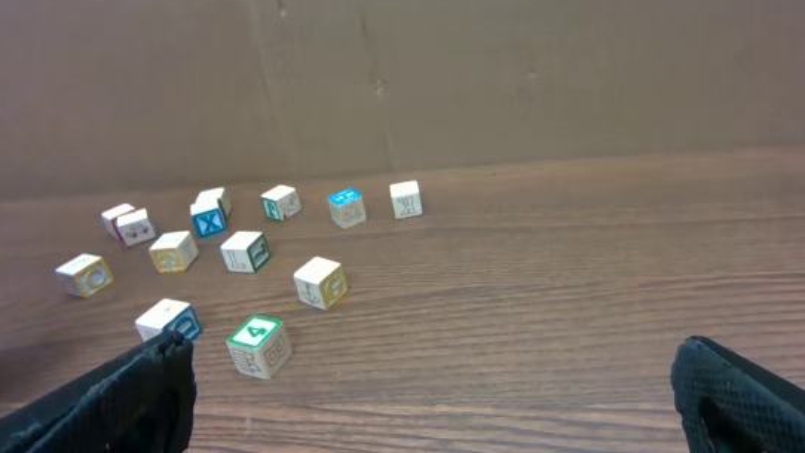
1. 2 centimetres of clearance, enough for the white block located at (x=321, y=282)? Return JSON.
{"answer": false}
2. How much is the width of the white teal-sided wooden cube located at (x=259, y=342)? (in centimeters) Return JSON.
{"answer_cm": 4.6}
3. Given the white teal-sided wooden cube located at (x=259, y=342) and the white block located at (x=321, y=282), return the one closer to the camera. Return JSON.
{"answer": "white teal-sided wooden cube"}
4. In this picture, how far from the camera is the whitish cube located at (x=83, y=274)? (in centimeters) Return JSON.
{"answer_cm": 46.4}
